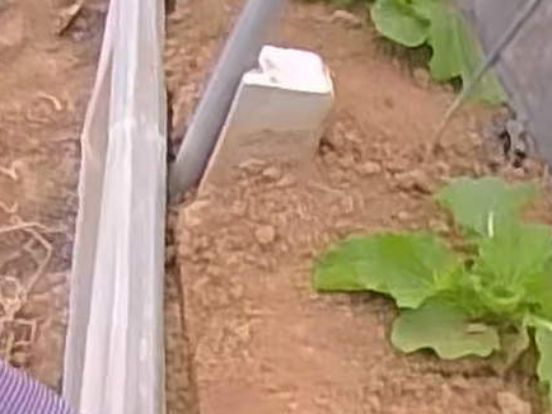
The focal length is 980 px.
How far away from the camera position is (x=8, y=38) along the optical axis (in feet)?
4.905

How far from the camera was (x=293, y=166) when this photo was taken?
91.4 centimetres

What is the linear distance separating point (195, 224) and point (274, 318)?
0.472ft

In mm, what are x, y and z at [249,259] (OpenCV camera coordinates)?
(-22, 44, 822)

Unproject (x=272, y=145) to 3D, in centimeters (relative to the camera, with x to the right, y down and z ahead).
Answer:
(-0.3, -5.7, 91.5)

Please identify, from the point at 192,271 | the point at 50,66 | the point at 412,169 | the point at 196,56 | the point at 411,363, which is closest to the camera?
the point at 411,363

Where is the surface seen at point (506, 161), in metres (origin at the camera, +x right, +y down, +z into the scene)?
(0.231, -0.045, 1.017)

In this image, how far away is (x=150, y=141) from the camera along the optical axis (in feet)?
3.240

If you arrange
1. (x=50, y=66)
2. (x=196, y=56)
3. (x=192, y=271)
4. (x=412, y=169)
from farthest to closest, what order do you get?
(x=50, y=66)
(x=196, y=56)
(x=412, y=169)
(x=192, y=271)

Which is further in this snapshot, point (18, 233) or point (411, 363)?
point (18, 233)

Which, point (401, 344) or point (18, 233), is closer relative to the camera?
point (401, 344)

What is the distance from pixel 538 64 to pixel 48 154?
0.613 meters

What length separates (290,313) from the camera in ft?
2.552

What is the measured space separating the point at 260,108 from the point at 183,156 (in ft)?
0.388

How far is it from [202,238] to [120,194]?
0.354 ft

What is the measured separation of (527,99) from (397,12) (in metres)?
0.316

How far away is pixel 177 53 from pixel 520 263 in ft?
1.605

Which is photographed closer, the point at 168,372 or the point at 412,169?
the point at 168,372

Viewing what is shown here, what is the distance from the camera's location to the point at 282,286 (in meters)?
0.802

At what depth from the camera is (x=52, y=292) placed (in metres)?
1.003

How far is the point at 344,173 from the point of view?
3.103 ft

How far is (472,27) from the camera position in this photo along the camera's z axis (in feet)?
3.389

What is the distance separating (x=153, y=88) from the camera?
104.9 cm
